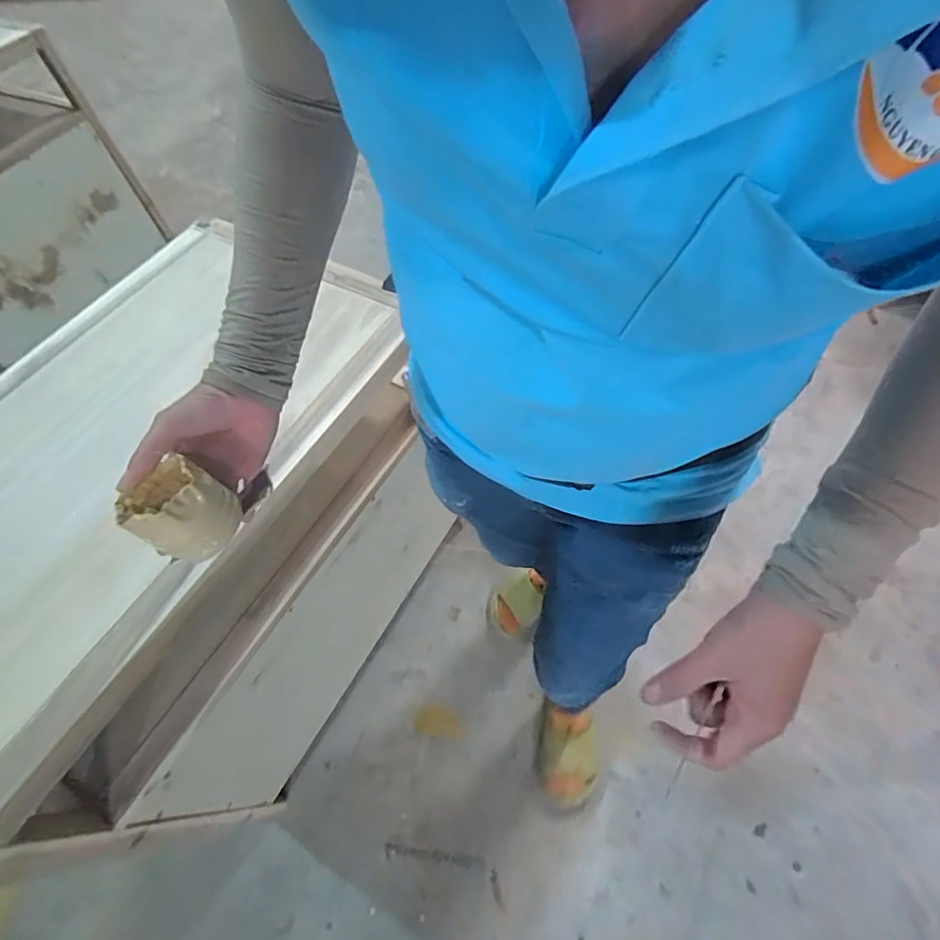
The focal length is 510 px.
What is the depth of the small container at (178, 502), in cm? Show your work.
Edge pixels: (138, 484), (224, 547)
Physical span ≈ 7.7 cm
Span in pixels = sqrt((224 - 138)^2 + (547 - 484)^2) = 107 px
Depth = focal length * physical span / span in pixels = 510 * 7.7 / 107 = 36.7 cm
